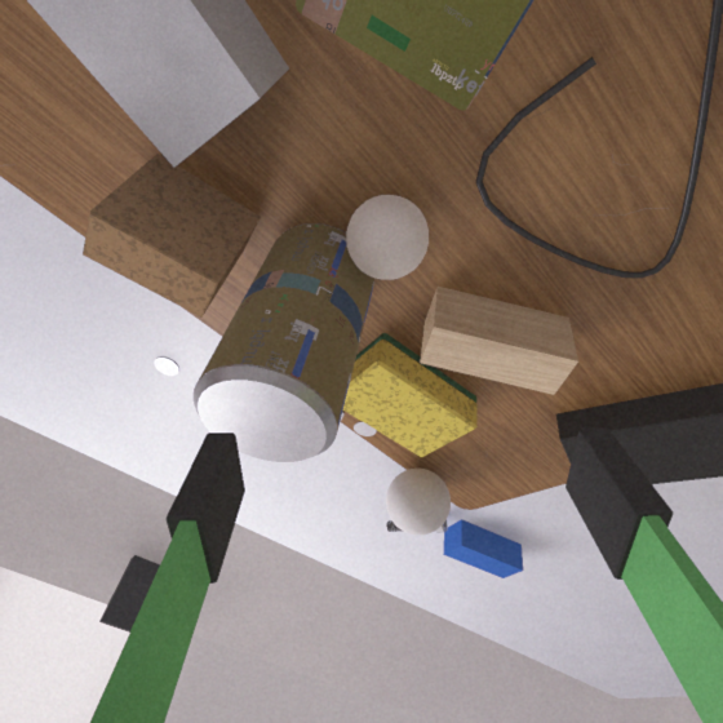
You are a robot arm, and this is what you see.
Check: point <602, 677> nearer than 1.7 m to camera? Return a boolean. true
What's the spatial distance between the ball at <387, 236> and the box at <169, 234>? 0.106 m
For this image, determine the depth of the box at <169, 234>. 0.229 m
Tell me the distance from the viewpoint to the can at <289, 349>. 0.198 m
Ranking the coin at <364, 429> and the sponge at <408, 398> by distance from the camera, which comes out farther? the coin
